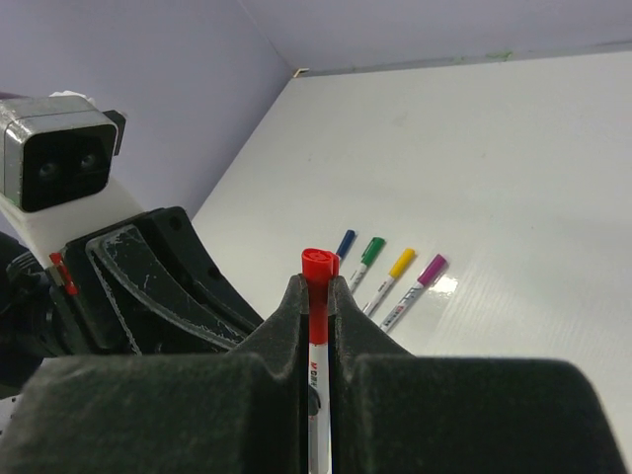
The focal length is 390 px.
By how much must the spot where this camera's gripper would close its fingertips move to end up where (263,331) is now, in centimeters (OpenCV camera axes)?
(-1.3, 0.5, -5.8)

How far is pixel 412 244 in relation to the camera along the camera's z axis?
0.49 meters

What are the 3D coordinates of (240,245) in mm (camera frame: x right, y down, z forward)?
(-144, 6, 684)

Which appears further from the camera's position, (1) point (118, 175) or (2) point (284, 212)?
(1) point (118, 175)

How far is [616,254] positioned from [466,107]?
0.30m

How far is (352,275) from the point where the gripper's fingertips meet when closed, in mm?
369

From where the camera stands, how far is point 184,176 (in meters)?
0.82

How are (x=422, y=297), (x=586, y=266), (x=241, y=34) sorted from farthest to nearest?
(x=241, y=34), (x=422, y=297), (x=586, y=266)

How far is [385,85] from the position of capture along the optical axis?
693 mm

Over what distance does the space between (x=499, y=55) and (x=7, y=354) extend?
689 millimetres

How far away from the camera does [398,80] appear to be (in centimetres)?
68.0

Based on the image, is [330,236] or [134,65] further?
[134,65]

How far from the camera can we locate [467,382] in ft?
0.11

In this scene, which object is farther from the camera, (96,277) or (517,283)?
(517,283)

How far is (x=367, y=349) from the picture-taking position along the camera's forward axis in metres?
0.08

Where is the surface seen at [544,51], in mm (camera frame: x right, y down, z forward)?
(319, -273, 549)

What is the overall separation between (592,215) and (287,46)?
723 mm

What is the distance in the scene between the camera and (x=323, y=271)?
5.49 inches

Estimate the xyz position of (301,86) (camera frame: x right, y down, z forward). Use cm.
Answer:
(-4.6, -34.7, 86.0)

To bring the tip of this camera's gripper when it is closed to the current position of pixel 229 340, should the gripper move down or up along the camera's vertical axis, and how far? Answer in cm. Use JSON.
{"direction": "down", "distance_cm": 2.8}

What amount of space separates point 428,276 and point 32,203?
1.247ft

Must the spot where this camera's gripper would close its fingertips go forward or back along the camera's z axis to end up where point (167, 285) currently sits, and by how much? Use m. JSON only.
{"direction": "forward", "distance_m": 0.028}

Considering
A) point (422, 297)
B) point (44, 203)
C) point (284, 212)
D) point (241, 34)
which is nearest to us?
point (44, 203)

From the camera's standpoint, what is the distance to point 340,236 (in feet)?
1.84

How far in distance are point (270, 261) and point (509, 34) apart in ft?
1.63

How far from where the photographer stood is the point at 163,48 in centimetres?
73.0

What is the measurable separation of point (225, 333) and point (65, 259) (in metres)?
0.07
